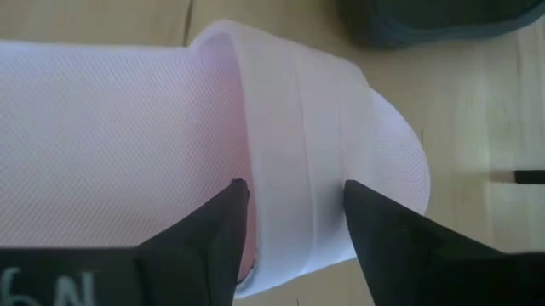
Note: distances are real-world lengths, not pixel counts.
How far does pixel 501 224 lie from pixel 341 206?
182mm

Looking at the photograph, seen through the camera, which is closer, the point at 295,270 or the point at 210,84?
the point at 295,270

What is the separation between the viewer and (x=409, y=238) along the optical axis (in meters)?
0.065

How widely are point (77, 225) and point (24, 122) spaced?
1.73 inches

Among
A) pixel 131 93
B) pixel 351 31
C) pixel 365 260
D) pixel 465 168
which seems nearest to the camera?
pixel 365 260

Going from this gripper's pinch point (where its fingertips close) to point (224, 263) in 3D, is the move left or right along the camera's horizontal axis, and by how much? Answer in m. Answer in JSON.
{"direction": "left", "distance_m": 0.024}

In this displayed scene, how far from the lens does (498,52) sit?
0.754 feet

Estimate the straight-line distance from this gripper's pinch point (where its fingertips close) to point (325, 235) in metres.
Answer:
0.018

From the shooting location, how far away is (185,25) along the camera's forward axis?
13.1 cm

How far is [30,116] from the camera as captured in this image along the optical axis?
0.104 m

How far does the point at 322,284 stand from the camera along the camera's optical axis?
149 mm

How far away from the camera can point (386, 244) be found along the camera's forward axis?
75mm

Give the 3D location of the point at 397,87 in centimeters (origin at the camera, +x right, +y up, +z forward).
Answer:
(8.3, 4.4, 18.2)

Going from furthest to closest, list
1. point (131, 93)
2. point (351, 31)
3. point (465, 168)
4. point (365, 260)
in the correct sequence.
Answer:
point (465, 168), point (351, 31), point (131, 93), point (365, 260)

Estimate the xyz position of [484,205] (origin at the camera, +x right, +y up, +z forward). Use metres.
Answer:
(0.161, -0.039, 0.208)

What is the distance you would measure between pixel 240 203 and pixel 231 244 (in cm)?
1.4

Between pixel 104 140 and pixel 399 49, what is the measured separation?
18.3 cm

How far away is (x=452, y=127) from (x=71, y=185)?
0.232 meters

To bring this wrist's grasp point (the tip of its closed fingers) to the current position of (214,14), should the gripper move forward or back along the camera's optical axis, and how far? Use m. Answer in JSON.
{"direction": "forward", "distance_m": 0.028}

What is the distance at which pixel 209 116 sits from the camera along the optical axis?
12.8cm

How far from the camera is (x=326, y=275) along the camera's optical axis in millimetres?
150

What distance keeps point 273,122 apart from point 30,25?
0.103 meters

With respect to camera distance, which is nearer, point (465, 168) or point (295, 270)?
point (295, 270)

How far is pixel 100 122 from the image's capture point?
0.370 ft

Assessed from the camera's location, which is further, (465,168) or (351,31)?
(465,168)

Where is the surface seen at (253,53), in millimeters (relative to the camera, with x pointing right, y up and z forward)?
(-7, 39, 107)

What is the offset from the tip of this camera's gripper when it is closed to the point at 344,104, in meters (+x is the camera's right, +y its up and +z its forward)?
(0.023, 0.041, 0.018)
